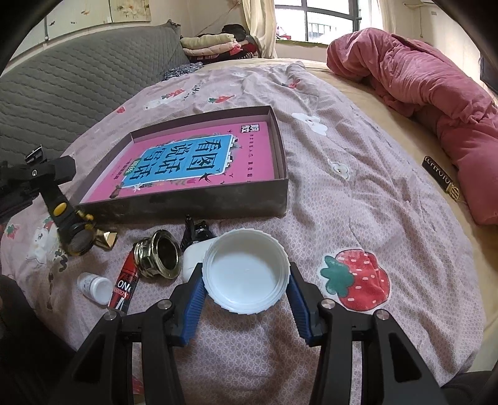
If the white round lid and the red tube were both pushed leftward across the camera's view, which of the white round lid or the red tube would be in the lead?
(1) the white round lid
(2) the red tube
(2)
Sweeping the white round lid closer to the brass fitting: fingers go on which side of the white round lid, right or left, in the camera view?
(1) left
(2) right
(2)
To centre the brass fitting, which direction would be productive to pan, right or left?
(1) left
(2) right
(1)
Would a small pan to the left move the red tube closer to the edge of the picture?
(1) yes
(2) no
(2)
